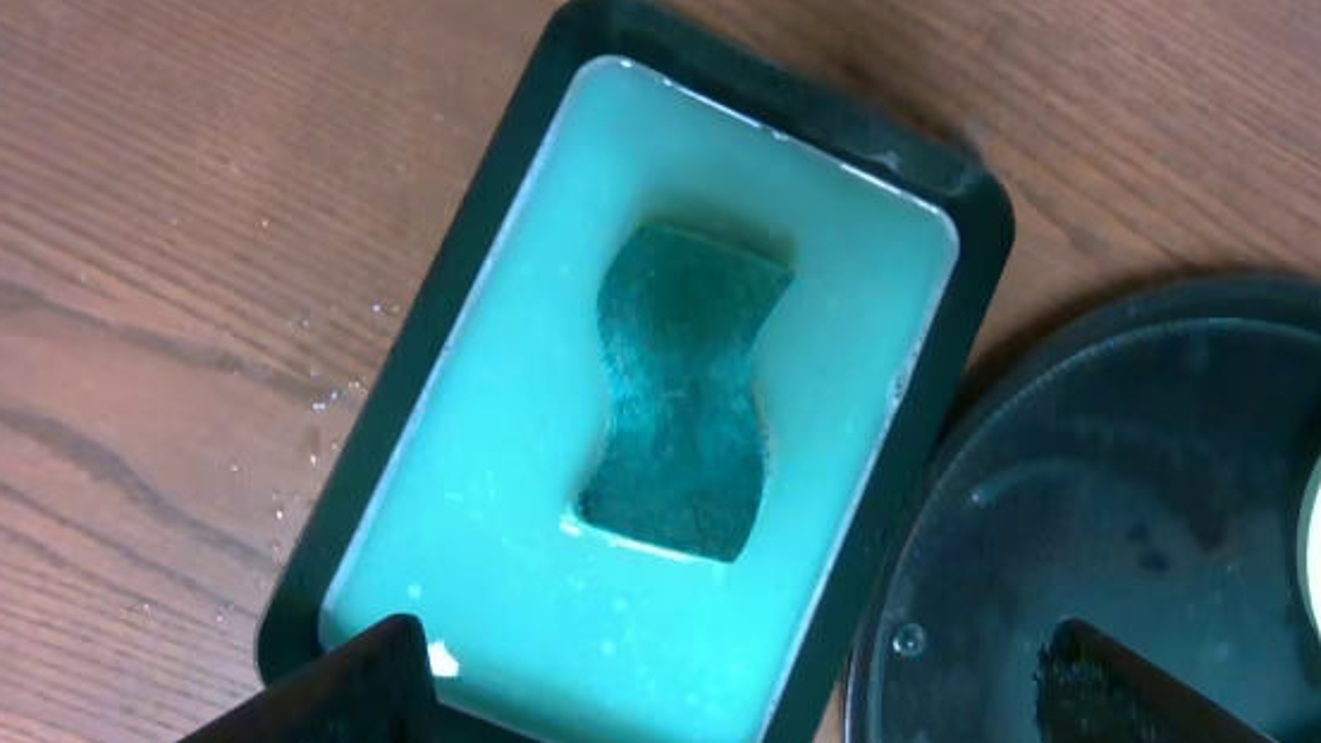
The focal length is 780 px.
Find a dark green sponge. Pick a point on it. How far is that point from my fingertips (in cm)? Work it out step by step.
Where the fingertips would meet: at (728, 660), depth: about 9.5 cm
Dark green sponge: at (691, 290), depth: about 28.4 cm
Ahead = object depth - fingertip depth = 28.4 - 9.5 = 18.9 cm
Right of the fingertips: about -1.6 cm
Down from the fingertips: about -6.8 cm
Distance = sqrt(ahead^2 + right^2 + down^2) = sqrt(18.9^2 + (-1.6)^2 + (-6.8)^2) = 20.1 cm
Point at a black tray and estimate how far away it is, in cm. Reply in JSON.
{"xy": [1109, 507], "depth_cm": 32.9}
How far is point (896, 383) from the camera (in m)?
0.318
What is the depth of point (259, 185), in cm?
29.2
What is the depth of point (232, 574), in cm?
28.5
